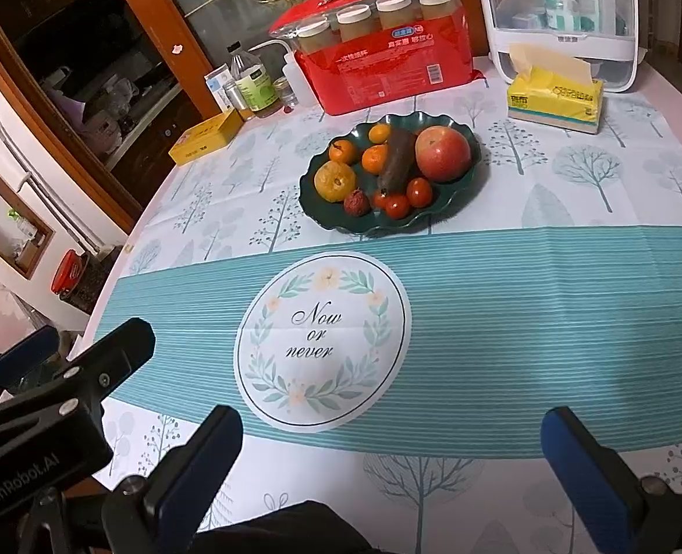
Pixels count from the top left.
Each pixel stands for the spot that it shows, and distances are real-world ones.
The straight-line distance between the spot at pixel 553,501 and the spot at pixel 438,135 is 0.380 metres.
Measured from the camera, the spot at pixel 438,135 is 0.374 metres away.
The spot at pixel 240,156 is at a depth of 0.680 metres.
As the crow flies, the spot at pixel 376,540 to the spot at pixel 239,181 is 0.582 metres.
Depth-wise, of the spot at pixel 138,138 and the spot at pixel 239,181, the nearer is the spot at pixel 239,181.
